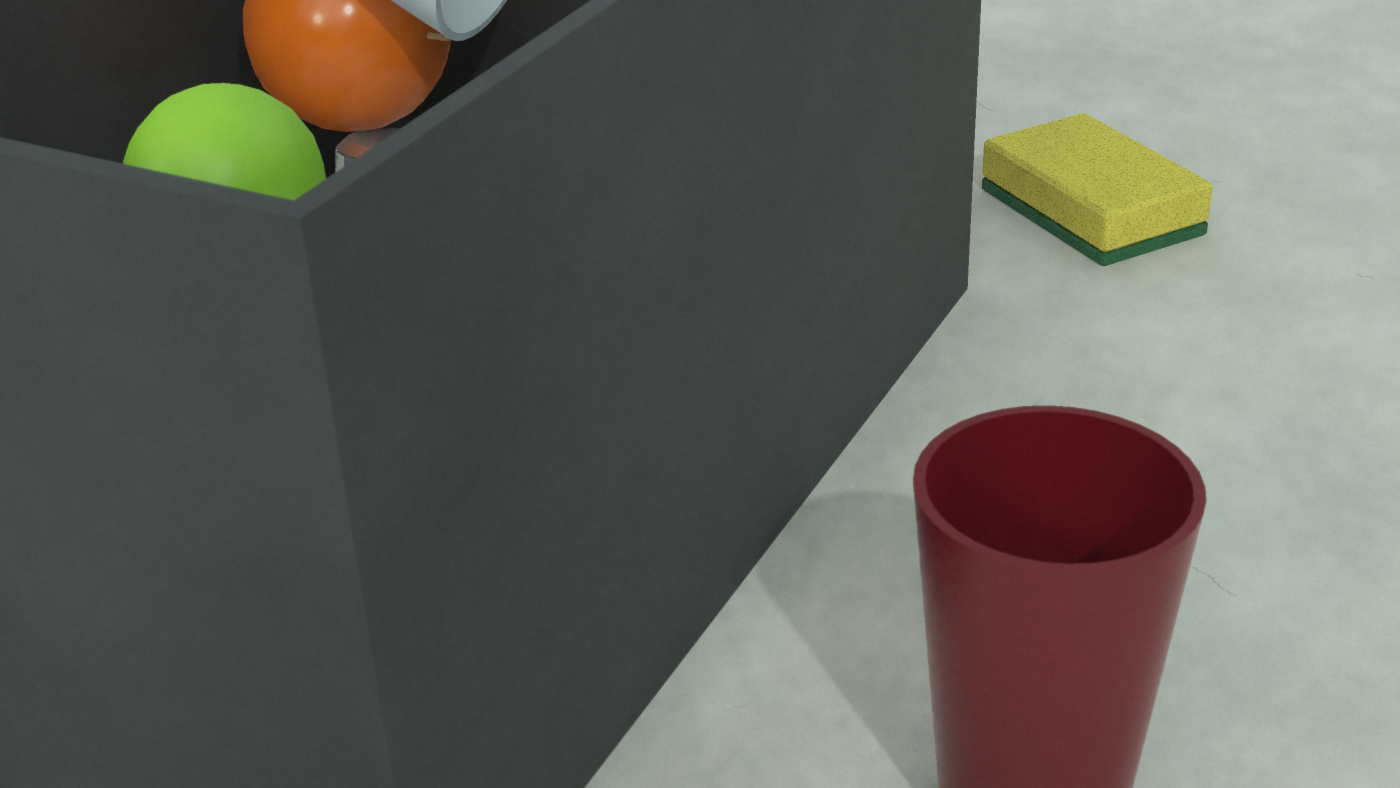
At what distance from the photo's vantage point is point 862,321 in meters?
0.67

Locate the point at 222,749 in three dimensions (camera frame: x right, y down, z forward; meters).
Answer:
(-0.119, 0.088, 0.466)

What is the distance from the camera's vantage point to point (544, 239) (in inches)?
17.64

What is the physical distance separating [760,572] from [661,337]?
129 millimetres

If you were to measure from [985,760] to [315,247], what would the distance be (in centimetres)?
22.4

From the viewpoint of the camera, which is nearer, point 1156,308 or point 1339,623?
point 1339,623

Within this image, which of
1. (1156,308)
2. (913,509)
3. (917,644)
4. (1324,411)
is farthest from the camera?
(1156,308)

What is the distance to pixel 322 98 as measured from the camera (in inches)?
28.50

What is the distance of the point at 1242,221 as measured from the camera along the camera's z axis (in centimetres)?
81.9

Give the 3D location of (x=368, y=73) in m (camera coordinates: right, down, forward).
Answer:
(-0.127, -0.123, 0.718)

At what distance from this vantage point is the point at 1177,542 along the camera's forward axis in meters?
0.44

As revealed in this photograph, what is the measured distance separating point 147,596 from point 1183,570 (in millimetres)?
248

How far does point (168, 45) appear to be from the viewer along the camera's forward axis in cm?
74.3

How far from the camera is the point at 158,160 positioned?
1.775 feet

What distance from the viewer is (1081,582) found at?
0.43 meters

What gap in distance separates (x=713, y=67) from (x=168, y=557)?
195 mm

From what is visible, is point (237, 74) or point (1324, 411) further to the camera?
point (237, 74)

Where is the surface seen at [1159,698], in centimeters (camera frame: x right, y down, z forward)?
(13.8, 9.1, 56.2)

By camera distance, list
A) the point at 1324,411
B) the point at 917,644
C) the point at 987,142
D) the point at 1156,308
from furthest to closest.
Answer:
the point at 987,142
the point at 1156,308
the point at 1324,411
the point at 917,644

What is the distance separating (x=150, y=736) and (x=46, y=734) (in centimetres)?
4.2

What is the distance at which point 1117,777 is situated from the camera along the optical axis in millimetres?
485

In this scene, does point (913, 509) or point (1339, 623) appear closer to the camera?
point (1339, 623)

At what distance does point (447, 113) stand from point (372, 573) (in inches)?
3.99
